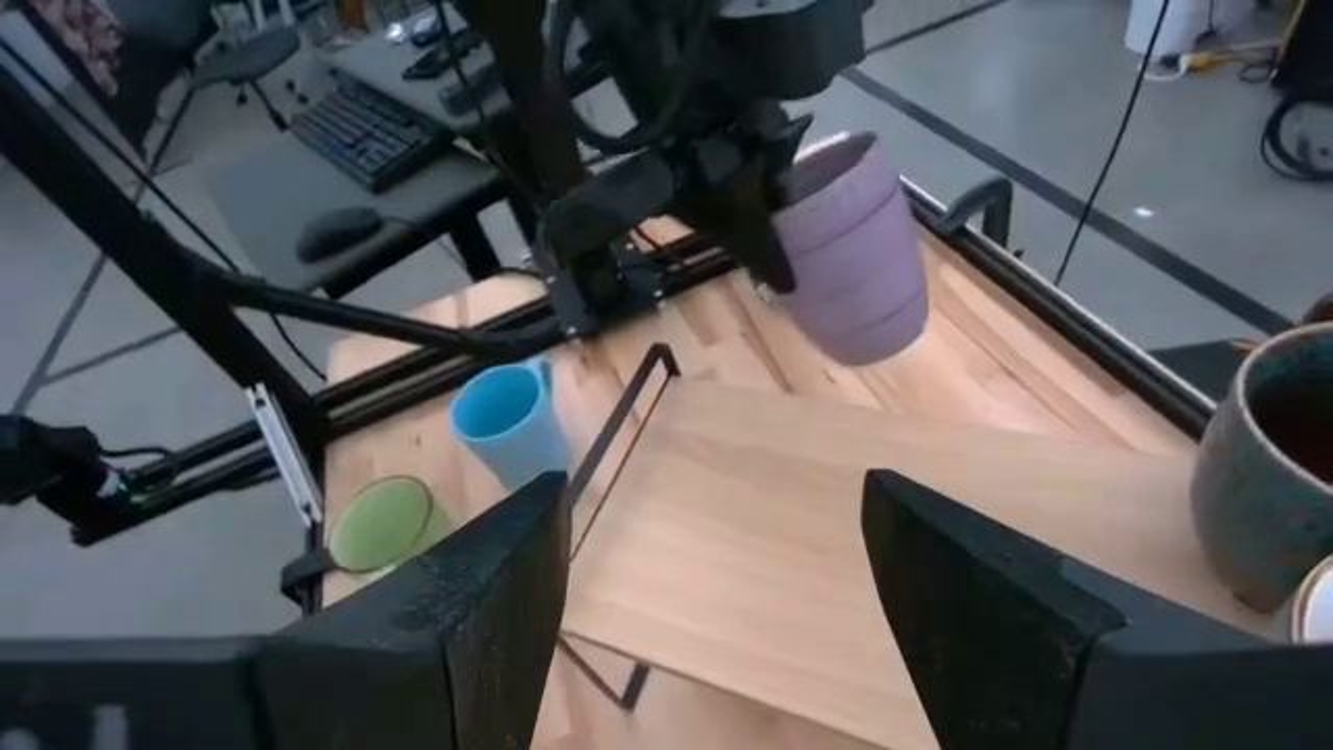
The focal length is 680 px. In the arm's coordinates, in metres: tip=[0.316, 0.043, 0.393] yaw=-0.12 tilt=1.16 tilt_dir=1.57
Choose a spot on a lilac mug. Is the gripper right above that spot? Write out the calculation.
Lilac mug: pixel (846, 248)
Where the gripper would land: below the image
Error right in the image ≈ 0.052 m
Error up in the image ≈ 0.214 m
Image right, in the arm's axes = (cos(yaw), sin(yaw)) = (cos(-0.12), sin(-0.12)) = (0.993, -0.120)
Image up, in the arm's axes = (-sin(yaw), cos(yaw)) = (0.120, 0.993)
Move = error right * image right + error up * image up = 0.052 * (0.993, -0.120) + 0.214 * (0.120, 0.993) = (0.077, 0.206) m
Goal = tip + move = (0.316, 0.043) + (0.077, 0.206) = (0.393, 0.249) m
Length of the move = sqrt(0.077^2 + 0.206^2) = 0.220 m
Lined up (within 0.02 m)? 0.220 >= 0.02, so no
